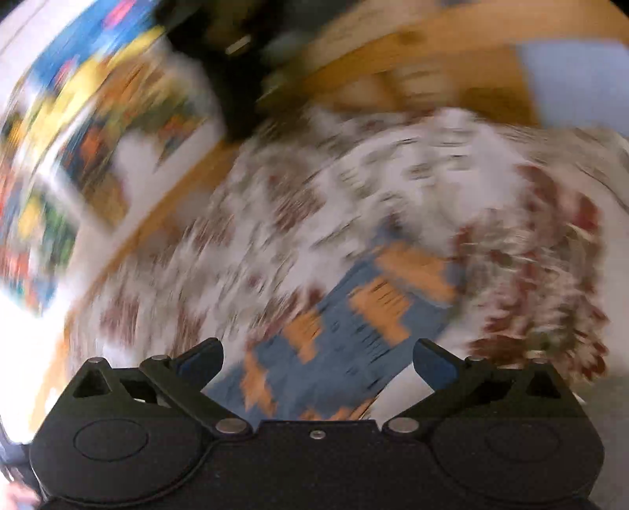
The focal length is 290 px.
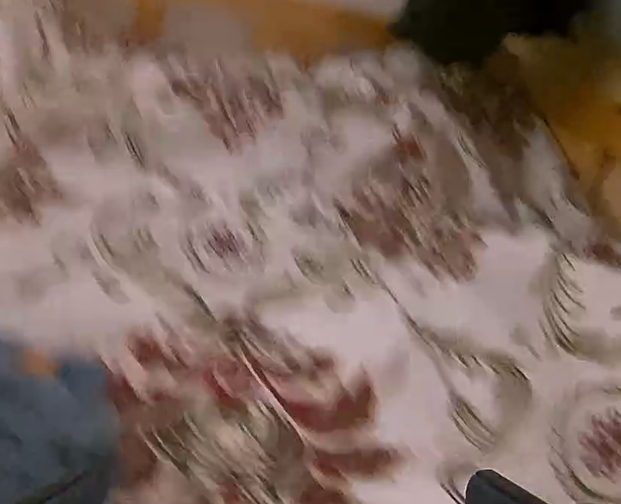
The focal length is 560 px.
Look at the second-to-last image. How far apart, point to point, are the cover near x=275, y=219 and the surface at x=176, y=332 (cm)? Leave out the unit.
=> 33.3
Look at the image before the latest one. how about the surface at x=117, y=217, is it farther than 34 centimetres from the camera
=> Yes
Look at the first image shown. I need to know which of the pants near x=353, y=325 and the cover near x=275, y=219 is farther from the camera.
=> cover
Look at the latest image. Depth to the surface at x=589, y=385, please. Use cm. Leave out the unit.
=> 27.9
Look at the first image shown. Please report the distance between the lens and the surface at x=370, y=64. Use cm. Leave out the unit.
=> 40.7
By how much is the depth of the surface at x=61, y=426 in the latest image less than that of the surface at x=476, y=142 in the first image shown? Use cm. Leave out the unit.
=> 3.5
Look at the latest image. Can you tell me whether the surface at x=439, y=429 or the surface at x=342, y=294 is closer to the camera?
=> surface at x=439, y=429
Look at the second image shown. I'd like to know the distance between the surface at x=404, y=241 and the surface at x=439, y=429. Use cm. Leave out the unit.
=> 20.1
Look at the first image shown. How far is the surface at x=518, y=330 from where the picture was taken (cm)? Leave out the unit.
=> 16.0
